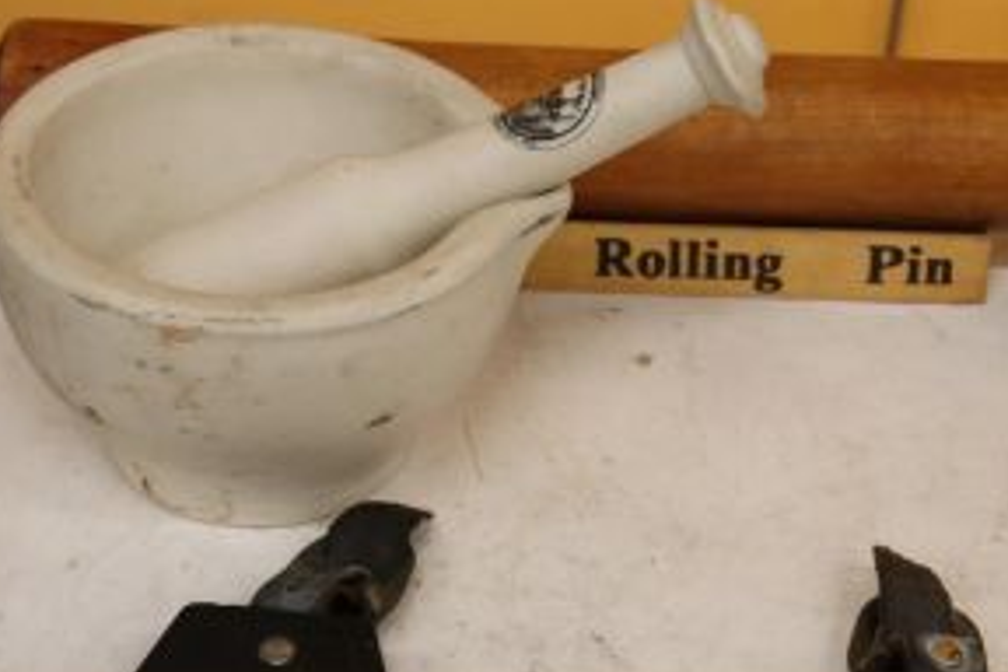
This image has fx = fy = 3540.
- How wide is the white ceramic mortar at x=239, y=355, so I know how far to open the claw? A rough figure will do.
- Around 128 mm.
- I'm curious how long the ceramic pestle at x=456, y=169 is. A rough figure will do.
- Around 164 mm.
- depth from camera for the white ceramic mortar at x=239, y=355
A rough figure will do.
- Around 847 mm.
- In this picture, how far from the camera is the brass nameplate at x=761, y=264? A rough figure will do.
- Around 1000 mm.
